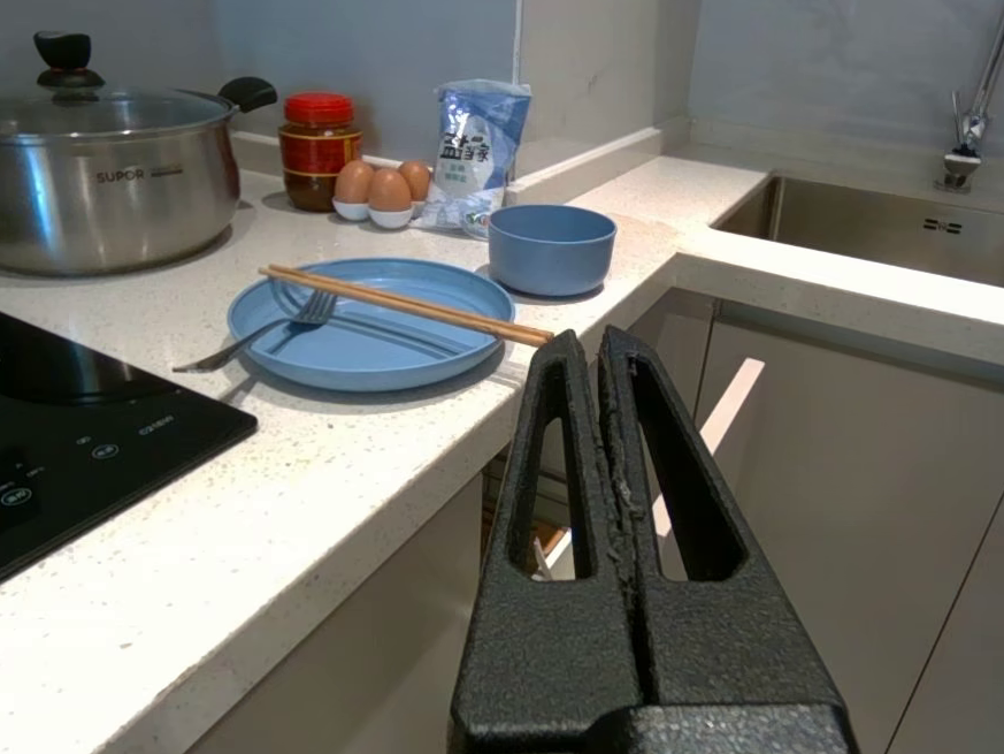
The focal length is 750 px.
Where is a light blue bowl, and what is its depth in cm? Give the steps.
Pixel: (551, 249)
Edge pixels: (489, 252), (612, 252)
Size in pixels = 612 - 489 = 123 px
Physical size: about 10.6 cm
Distance from the camera = focal length * physical size / size in pixels = 750 * 10.6 / 123 = 64.6 cm
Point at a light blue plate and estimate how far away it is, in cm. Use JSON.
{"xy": [368, 330], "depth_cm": 56.0}
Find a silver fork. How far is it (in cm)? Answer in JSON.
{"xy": [316, 310], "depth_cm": 57.4}
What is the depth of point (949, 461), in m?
0.753
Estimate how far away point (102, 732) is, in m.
0.272
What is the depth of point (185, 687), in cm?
29.7
